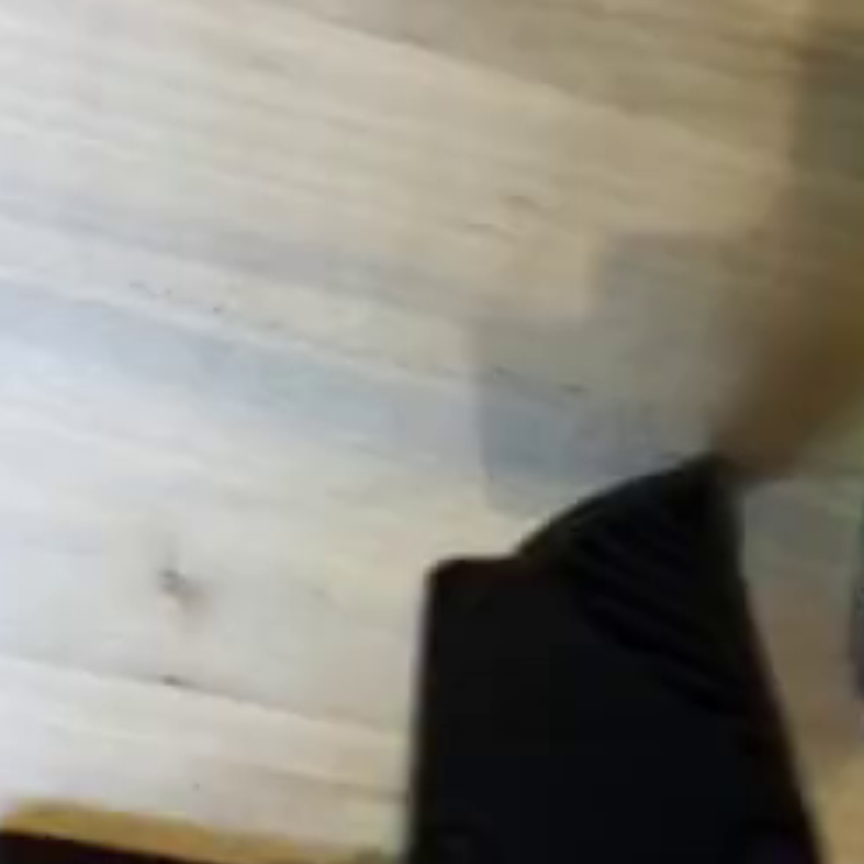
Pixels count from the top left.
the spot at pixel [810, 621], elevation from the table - 0.0 in
